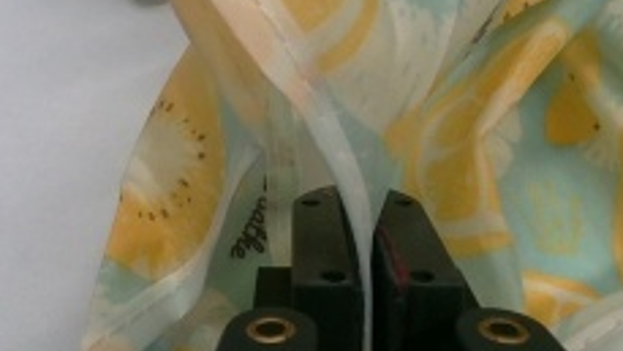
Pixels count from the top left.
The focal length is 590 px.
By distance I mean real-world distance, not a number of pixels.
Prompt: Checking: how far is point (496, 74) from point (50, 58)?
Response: 4.1 inches

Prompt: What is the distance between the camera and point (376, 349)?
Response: 2.9 inches

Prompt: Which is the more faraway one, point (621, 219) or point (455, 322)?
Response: point (621, 219)

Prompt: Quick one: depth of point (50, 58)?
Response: 5.6 inches

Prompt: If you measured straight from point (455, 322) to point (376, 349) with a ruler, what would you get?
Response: 0.5 inches

